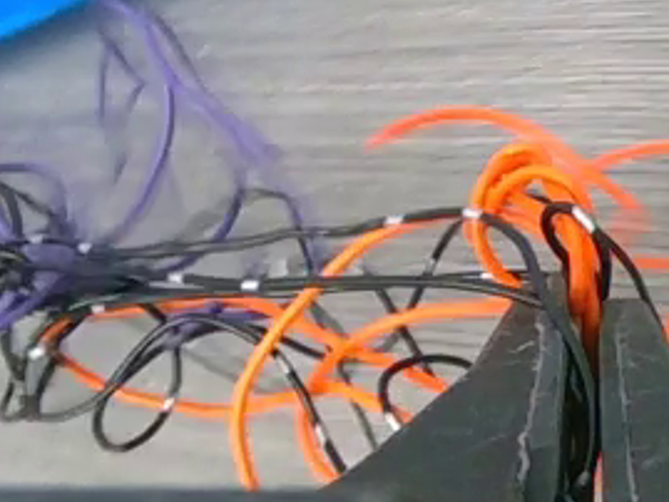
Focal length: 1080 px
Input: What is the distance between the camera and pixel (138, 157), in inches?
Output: The camera is 14.5 in from pixel (138, 157).
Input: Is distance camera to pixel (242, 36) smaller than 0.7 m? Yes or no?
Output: yes
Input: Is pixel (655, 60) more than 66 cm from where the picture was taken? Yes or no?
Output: no
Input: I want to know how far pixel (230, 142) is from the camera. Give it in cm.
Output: 34.7 cm.
